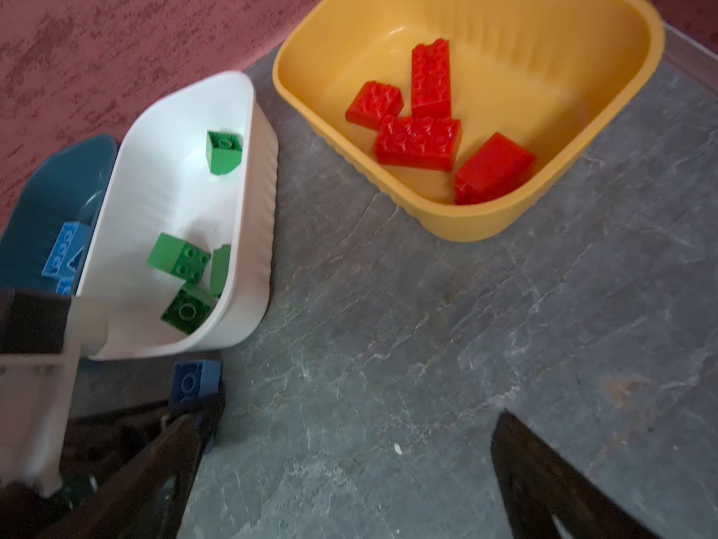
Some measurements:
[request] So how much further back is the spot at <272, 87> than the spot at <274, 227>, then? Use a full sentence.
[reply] Seen from the camera, the spot at <272, 87> lies further off than the spot at <274, 227> by about 67 mm.
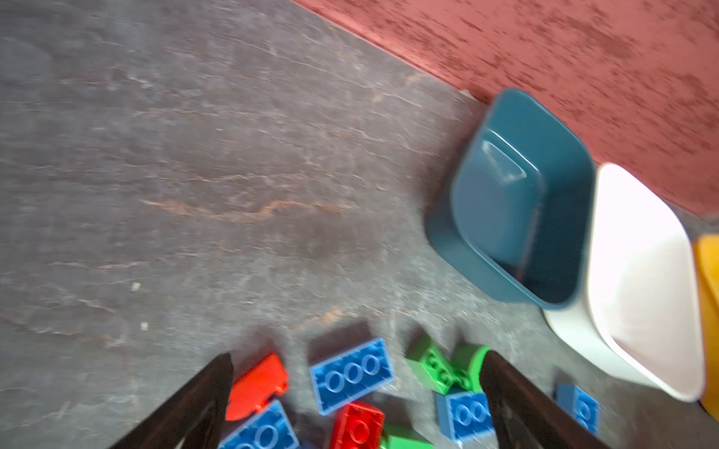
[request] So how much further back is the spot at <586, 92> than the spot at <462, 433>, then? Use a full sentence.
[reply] Seen from the camera, the spot at <586, 92> lies further off than the spot at <462, 433> by about 161 mm.
